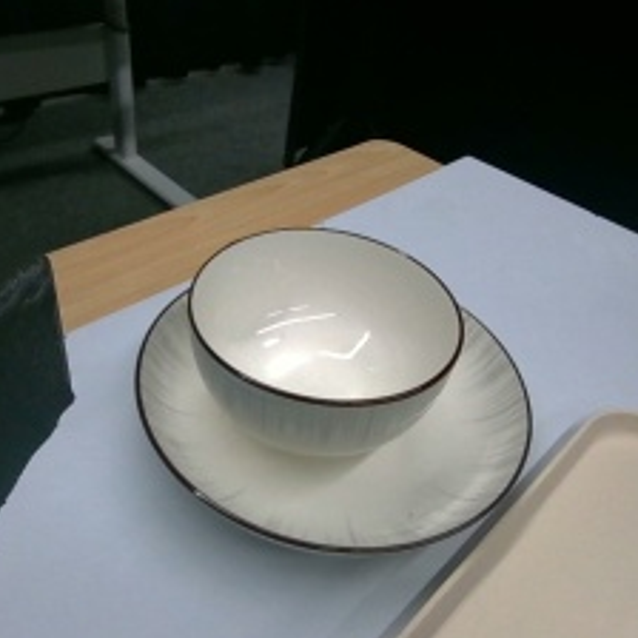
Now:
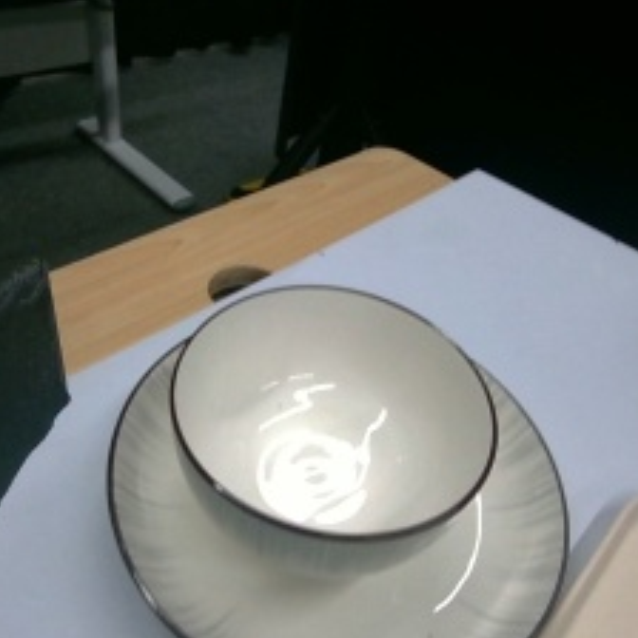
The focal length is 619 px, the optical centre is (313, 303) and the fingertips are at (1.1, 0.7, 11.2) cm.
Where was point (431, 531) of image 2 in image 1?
[408, 403]
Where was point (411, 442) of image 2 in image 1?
[394, 359]
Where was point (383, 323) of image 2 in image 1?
[368, 256]
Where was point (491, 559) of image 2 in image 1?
[463, 459]
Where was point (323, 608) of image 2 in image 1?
[316, 491]
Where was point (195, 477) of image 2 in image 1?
[213, 369]
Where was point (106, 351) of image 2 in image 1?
[131, 301]
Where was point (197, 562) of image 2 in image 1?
[212, 455]
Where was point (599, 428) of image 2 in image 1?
[571, 366]
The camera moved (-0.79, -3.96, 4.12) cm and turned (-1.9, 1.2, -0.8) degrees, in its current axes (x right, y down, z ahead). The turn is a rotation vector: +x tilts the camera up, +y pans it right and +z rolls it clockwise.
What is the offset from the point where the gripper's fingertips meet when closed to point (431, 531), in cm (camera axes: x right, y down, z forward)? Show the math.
Match in image 1: (408, 403)
Lens distortion: small
Corrected for the turn = (408, 403) rotated by (1.9, -1.2, 0.8) degrees = (393, 383)
Disparity in y = 383 - 531 = -148 px
Pixels from centre = 383 - 303 = 80 px
Depth = (focal length * move down - pixels from centre * move ahead) / disparity = (619 * (-3.96) - 80 * 4.12) / (-148) = (-2451.24 - 329.6) / (-148) = -2780.84 / (-148) = 18.8 cm
Right of the camera = (x - centre x) * depth / focal length = (431 - 313) * 18.8 / 619 = 3.6 cm
Down from the camera = (y - centre y) * depth / focal length = (531 - 303) * 18.8 / 619 = 6.9 cm
Offset = (right, down, depth) - fingertips = (3.6, 6.9, 18.8) - (1.1, 0.7, 11.2) = (2.5, 6.2, 7.6) cm
Would closing now pinch that exact spot? no
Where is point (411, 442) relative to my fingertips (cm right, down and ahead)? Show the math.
Match in image 1: (394, 359)
Lens distortion: small
Corrected for the turn = (394, 359) rotated by (1.9, -1.2, 0.8) degrees = (380, 339)
Disparity in y = 339 - 442 = -103 px
Pixels from centre = 339 - 303 = 36 px
Depth = (focal length * move down - pixels from centre * move ahead) / disparity = (619 * (-3.96) - 36 * 4.12) / (-103) = (-2451.24 - 148.32) / (-103) = -2599.56 / (-103) = 25.2 cm
Right of the camera = (x - centre x) * depth / focal length = (411 - 313) * 25.2 / 619 = 4.0 cm
Down from the camera = (y - centre y) * depth / focal length = (442 - 303) * 25.2 / 619 = 5.7 cm
Offset = (right, down, depth) - fingertips = (4.0, 5.7, 25.2) - (1.1, 0.7, 11.2) = (2.9, 5.0, 14.0) cm
Would closing now pinch that exact spot? no
